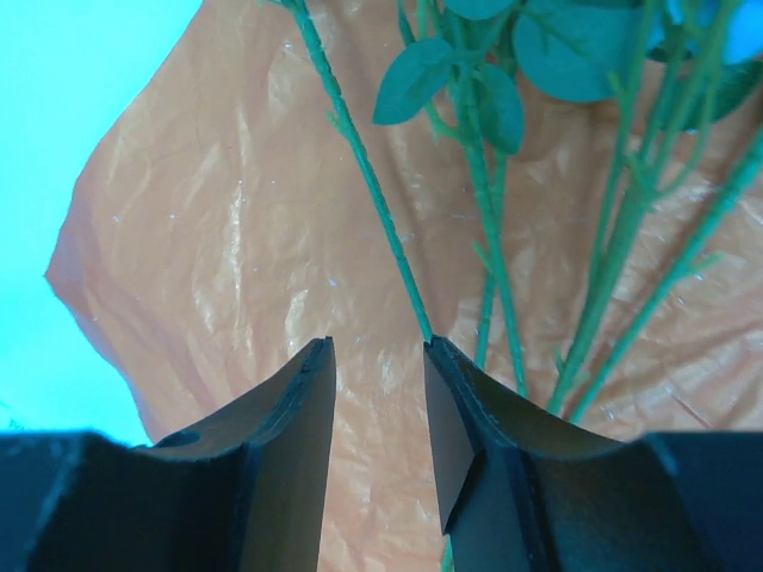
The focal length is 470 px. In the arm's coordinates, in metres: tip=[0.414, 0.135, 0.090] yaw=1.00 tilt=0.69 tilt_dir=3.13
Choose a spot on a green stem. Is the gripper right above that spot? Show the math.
Green stem: at (703, 232)
Going straight down, the gripper lands at: (440, 289)
Offset right in the image ≈ 0.094 m
Offset up in the image ≈ 0.033 m
Image right, in the arm's axes = (cos(yaw), sin(yaw)) = (cos(1.00), sin(1.00)) = (0.540, 0.841)
Image up, in the arm's axes = (-sin(yaw), cos(yaw)) = (-0.841, 0.540)
Move = offset right · image right + offset up · image up = 0.094 · (0.540, 0.841) + 0.033 · (-0.841, 0.540) = (0.023, 0.097) m
New position = tip + move = (0.414, 0.135) + (0.023, 0.097) = (0.437, 0.232) m
Distance to move = √(0.023² + 0.097²) = 0.100 m
Lined up (within 0.02 m)? 0.100 ≥ 0.02, so no
